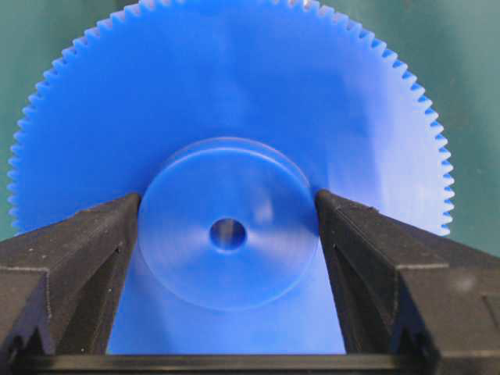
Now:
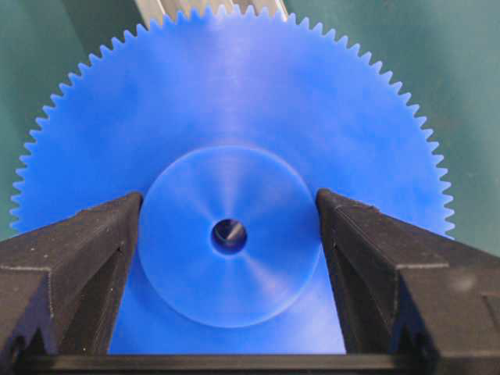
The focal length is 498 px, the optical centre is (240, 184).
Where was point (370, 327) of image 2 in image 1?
on the gripper
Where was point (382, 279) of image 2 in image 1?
on the gripper
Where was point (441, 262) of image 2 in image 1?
on the gripper
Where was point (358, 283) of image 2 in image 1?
on the gripper
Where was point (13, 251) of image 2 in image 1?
on the gripper
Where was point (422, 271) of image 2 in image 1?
on the gripper
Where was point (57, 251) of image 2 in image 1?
on the gripper
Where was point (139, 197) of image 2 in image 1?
moved
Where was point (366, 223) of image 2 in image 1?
on the gripper
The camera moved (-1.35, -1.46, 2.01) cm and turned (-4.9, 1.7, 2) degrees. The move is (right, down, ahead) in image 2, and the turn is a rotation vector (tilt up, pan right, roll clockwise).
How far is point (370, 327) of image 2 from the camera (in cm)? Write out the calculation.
In image 1: it moves with the camera, so can't triangulate
Depth ~ 12.4 cm
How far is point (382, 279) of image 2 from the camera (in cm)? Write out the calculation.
In image 1: it moves with the camera, so can't triangulate
Depth ~ 10.2 cm
